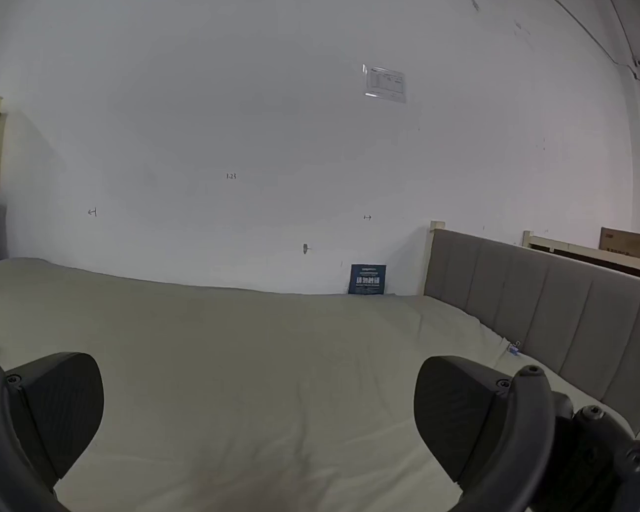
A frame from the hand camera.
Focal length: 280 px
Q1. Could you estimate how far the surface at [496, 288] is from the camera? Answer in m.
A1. 0.839 metres

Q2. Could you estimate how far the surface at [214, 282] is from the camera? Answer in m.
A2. 1.144 metres

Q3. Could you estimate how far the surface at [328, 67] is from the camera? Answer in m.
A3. 1.061 metres

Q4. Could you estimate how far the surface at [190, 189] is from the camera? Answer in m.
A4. 1.041 metres

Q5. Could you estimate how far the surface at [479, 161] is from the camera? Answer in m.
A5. 1.335 metres

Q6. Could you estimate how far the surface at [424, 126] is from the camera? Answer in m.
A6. 1.223 metres

